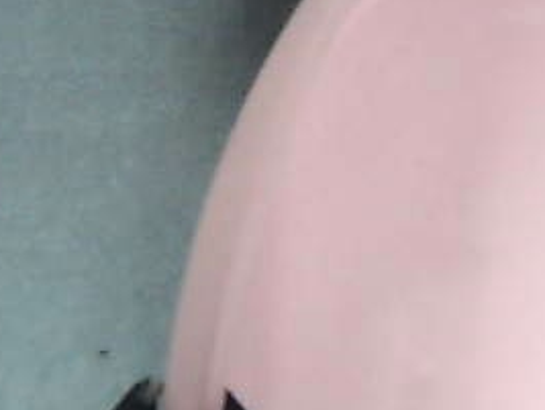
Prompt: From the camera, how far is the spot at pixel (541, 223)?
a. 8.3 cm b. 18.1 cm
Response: b

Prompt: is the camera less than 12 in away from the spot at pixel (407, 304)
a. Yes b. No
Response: a

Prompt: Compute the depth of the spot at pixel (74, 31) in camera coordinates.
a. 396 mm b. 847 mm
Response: a

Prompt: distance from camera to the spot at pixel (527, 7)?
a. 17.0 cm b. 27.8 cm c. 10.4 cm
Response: a

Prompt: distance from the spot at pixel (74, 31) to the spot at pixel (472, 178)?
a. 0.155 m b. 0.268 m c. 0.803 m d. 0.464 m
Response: b

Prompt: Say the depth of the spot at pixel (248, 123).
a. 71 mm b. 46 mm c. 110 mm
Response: c

